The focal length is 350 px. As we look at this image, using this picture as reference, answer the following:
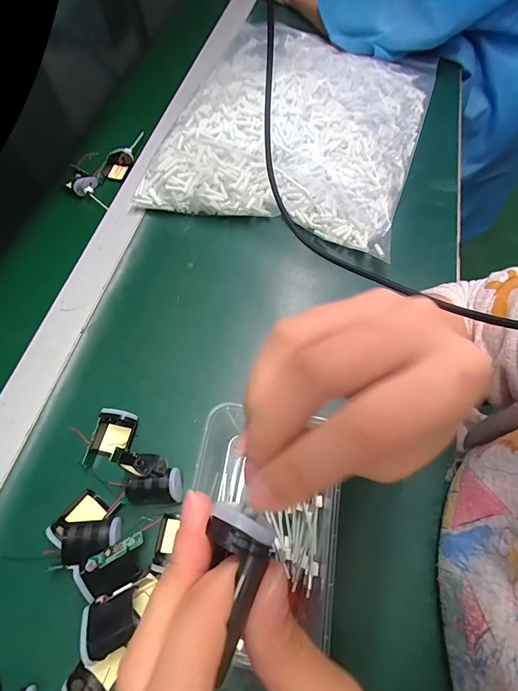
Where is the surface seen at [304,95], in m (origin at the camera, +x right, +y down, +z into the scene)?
(0.063, -0.346, 0.481)

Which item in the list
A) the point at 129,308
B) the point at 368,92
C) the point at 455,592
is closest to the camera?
the point at 455,592

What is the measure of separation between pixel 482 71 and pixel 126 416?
734 mm

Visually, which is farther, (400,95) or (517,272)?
(400,95)

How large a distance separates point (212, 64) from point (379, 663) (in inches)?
29.85

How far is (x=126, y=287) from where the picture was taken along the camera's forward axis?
40.4cm

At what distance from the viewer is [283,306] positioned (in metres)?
0.388

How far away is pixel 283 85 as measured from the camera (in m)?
0.479

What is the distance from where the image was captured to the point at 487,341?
0.255 m

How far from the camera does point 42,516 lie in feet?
0.989

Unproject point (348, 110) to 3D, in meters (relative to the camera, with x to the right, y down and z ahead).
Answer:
(0.121, -0.315, 0.467)

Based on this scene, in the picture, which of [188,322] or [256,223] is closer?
[188,322]

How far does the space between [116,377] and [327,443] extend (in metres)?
0.311

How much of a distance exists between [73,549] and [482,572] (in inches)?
11.93

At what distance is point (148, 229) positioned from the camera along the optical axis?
43.6 cm

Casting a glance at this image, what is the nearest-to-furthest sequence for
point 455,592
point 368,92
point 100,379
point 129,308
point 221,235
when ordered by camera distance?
point 455,592, point 100,379, point 129,308, point 221,235, point 368,92

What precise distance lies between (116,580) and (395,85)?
69.8 cm

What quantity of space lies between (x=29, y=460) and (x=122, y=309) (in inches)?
6.83

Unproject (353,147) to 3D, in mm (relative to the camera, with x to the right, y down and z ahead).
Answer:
(121, -253, 445)

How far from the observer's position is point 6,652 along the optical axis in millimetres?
266

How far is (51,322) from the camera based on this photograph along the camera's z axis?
38.5 cm

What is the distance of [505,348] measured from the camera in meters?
0.241

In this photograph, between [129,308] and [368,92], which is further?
[368,92]
